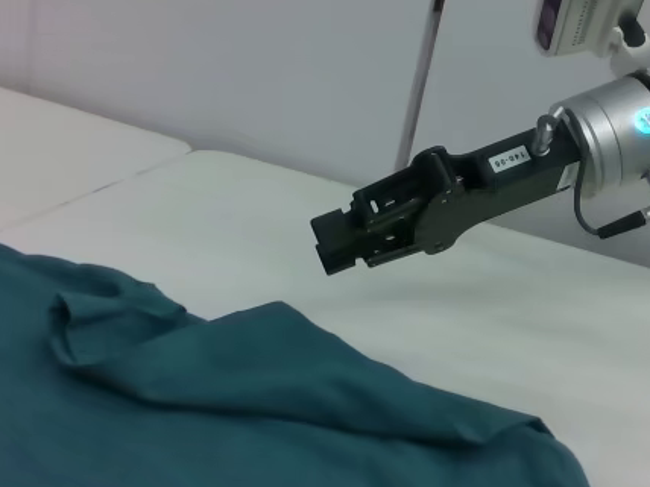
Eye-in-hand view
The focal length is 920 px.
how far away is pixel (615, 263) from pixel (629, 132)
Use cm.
A string stretched from pixel (629, 132) to pixel (615, 263) would measure 31.3 centimetres.
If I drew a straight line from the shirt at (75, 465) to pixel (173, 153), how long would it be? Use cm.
In the real scene, the shirt at (75, 465) and pixel (173, 153) are separated by 47.5 centimetres, point to point.
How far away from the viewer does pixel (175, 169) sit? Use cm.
The distance from the camera to pixel (175, 169) is 79.0 centimetres.
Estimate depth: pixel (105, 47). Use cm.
In this image, the depth of pixel (105, 47) is roughly 87.8 centimetres.
